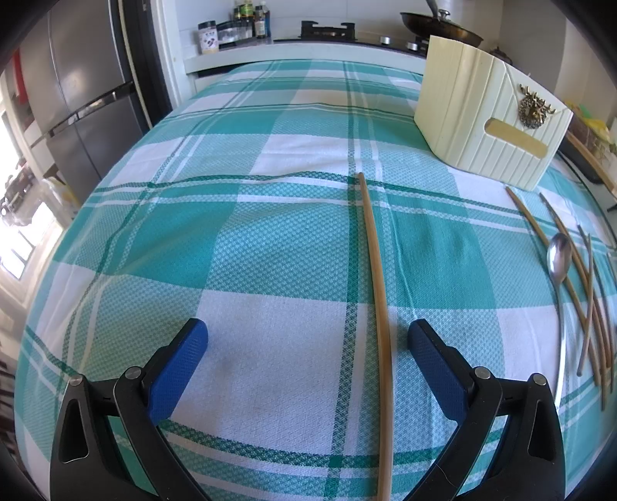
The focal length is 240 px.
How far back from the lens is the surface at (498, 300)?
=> roughly 4.5 inches
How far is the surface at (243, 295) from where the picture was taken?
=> roughly 4.7 inches
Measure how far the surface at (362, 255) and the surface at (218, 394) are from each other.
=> roughly 4.1 inches
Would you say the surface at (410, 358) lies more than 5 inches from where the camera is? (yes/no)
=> no
